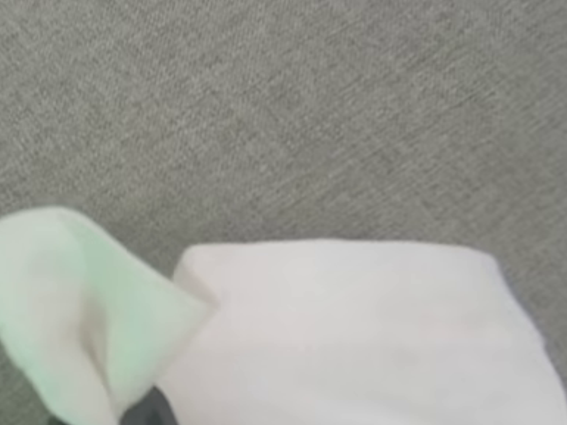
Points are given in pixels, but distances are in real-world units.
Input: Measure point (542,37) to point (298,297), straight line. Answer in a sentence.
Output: Going straight from point (542,37) to point (298,297) covers 8.4 centimetres.
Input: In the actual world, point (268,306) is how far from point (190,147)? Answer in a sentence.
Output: Measured point to point, point (268,306) and point (190,147) are 3.9 centimetres apart.
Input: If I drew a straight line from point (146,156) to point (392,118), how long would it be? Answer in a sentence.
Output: In the real scene, point (146,156) and point (392,118) are separated by 5.4 centimetres, point to point.
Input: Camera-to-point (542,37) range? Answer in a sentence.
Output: The range from the camera to point (542,37) is 18.0 centimetres.
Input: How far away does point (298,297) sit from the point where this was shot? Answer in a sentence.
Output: Seen from the camera, point (298,297) lies at a depth of 14.6 centimetres.
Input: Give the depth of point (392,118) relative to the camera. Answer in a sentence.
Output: The depth of point (392,118) is 16.9 centimetres.
